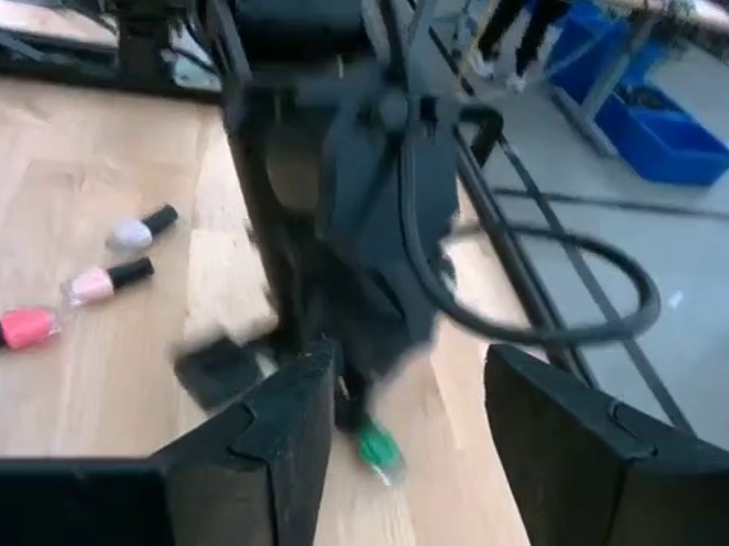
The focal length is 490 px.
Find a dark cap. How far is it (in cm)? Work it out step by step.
Location: (132, 272)
Edges: (112, 279), (151, 264)
Apparent span = √((151 - 112)² + (279 - 264)²) = 42 px
Actual span ≈ 3.0 cm
Depth = focal length × actual span / apparent span = 490 × 3.0 / 42 = 35.0 cm
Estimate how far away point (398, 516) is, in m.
0.306
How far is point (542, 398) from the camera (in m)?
0.077
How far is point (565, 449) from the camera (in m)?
0.070
